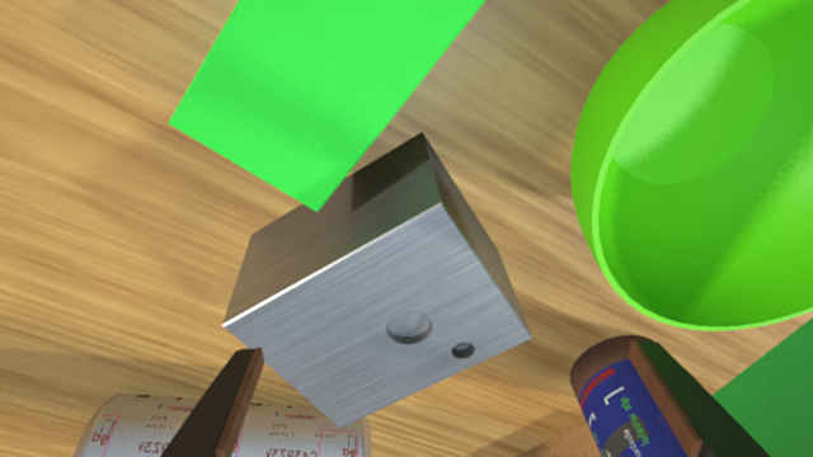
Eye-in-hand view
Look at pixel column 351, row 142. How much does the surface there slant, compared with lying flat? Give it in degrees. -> Approximately 0 degrees.
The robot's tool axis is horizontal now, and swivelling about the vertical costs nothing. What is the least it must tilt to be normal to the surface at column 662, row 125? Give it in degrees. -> Approximately 90 degrees.
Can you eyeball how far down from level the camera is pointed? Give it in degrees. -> Approximately 57 degrees.
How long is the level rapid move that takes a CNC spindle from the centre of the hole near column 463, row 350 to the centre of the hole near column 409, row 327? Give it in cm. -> Approximately 2.2 cm.
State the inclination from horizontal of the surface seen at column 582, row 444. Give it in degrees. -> Approximately 90 degrees.
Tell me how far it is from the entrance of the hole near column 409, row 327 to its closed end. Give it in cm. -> Approximately 0.4 cm.
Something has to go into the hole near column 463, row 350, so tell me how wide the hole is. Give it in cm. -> Approximately 0.8 cm.
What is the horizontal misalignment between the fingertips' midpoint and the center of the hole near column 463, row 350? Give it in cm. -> Approximately 2.5 cm.
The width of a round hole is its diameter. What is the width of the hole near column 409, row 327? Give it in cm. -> Approximately 1.6 cm.
